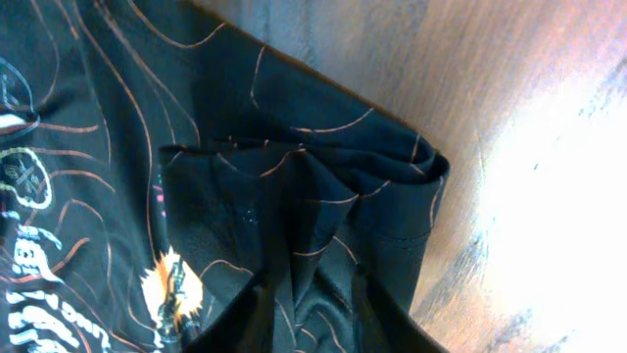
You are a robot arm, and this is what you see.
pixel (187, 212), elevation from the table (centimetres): 2.8
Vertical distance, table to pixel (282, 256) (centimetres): 1.9
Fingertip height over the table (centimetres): 2.3
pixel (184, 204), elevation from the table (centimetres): 2.8
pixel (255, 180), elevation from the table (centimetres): 2.3
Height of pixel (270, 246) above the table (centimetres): 2.2
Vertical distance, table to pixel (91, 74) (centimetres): 0.0
